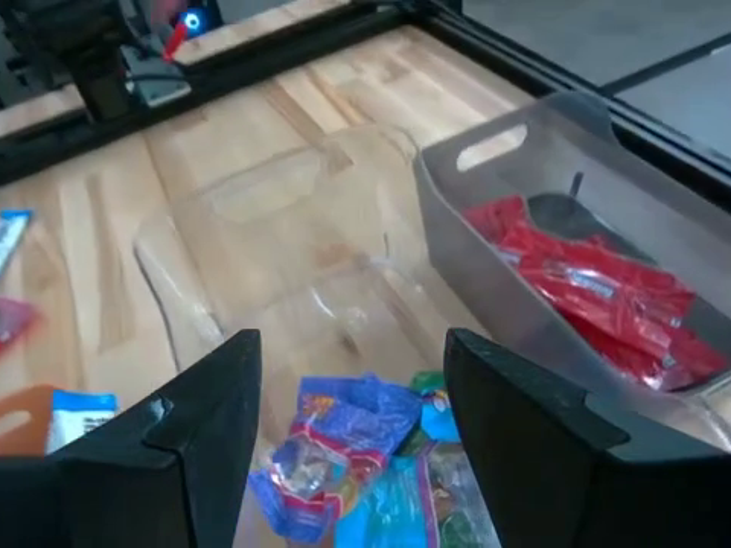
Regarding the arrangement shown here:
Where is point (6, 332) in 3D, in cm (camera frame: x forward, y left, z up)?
(35.5, 27.6, -4.5)

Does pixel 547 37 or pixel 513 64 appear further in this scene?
pixel 547 37

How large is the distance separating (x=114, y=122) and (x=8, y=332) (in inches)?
10.27

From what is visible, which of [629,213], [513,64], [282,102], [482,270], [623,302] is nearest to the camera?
[482,270]

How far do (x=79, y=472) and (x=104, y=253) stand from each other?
1.405ft

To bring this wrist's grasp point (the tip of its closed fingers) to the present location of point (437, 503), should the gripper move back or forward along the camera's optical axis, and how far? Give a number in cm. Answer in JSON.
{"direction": "forward", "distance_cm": 11.7}

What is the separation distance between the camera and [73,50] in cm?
44.8

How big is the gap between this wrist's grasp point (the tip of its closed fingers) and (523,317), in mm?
172

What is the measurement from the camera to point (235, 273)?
0.377 m

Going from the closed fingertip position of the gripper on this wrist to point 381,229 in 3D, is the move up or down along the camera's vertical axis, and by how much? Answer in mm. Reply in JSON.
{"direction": "up", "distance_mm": 53}

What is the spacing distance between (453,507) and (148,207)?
0.363 metres

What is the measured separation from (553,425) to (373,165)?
0.390 meters

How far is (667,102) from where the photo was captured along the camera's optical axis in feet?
5.928

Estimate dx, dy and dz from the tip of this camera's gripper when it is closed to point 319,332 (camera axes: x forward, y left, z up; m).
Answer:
(0.225, 0.032, -0.022)

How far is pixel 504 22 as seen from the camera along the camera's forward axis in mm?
2305

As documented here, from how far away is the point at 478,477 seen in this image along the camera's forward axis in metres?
0.094

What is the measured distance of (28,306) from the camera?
37.6 centimetres

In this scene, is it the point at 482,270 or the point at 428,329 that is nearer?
the point at 482,270

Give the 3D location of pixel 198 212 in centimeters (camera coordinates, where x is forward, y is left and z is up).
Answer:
(28.3, 9.8, 3.6)

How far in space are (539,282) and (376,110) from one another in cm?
26.7

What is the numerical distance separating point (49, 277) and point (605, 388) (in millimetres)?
412

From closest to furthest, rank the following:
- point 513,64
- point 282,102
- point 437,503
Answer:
point 437,503 < point 513,64 < point 282,102

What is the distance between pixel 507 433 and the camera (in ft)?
0.273

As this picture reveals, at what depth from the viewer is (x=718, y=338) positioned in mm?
298

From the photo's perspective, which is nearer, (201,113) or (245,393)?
(245,393)

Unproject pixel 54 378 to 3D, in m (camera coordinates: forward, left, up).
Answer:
(0.330, 0.221, -0.074)

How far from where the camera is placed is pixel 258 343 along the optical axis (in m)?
0.102
